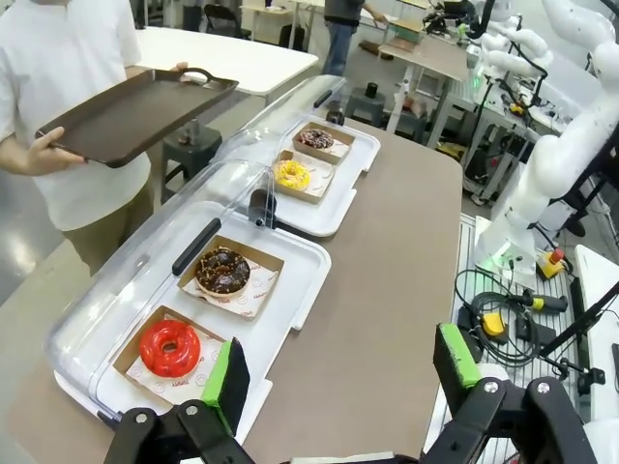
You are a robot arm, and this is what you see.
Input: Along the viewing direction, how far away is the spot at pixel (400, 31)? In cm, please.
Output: 215.0 cm
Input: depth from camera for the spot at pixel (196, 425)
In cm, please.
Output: 8.5 cm
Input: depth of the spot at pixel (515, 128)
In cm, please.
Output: 196.3 cm
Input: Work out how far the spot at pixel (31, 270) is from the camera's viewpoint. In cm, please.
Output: 144.3 cm
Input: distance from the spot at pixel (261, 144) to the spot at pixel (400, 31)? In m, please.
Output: 2.149 m
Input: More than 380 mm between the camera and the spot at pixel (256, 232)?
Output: yes
